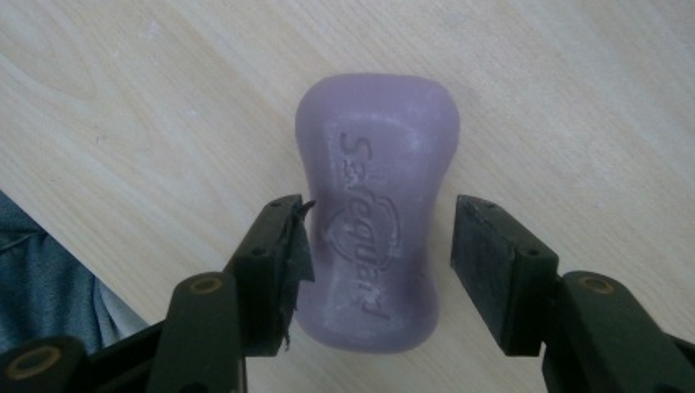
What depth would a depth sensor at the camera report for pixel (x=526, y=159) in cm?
about 12.6 cm

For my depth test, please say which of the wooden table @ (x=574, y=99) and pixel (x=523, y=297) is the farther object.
the wooden table @ (x=574, y=99)

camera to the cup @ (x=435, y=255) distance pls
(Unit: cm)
can't see any cup

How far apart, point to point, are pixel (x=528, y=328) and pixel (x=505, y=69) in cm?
about 8.9 cm

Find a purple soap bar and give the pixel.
(x=374, y=221)

